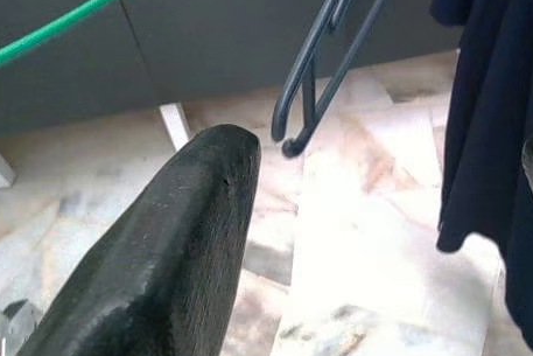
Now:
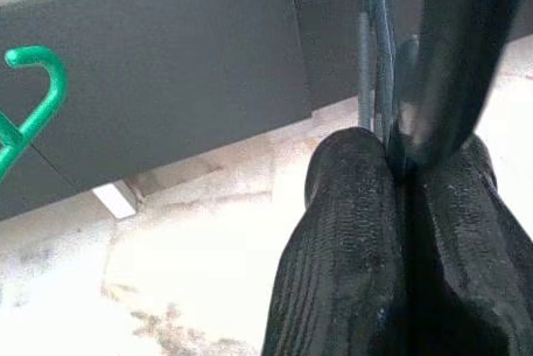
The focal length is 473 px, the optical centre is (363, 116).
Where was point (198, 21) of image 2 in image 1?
out of view
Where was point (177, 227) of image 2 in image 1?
hidden
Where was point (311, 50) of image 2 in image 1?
[349, 15]
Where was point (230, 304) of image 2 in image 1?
[259, 220]
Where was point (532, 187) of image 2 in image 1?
hidden
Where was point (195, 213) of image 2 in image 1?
hidden
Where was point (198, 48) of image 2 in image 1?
out of view
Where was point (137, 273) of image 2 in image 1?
hidden
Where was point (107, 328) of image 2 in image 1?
hidden
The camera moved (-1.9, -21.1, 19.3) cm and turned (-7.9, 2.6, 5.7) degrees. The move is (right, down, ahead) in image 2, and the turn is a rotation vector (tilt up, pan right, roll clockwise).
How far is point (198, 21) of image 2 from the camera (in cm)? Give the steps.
In image 1: out of view, so can't triangulate
Depth ≈ 54.5 cm
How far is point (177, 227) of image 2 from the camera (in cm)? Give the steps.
In image 1: hidden, so can't triangulate
Depth ≈ 87.1 cm
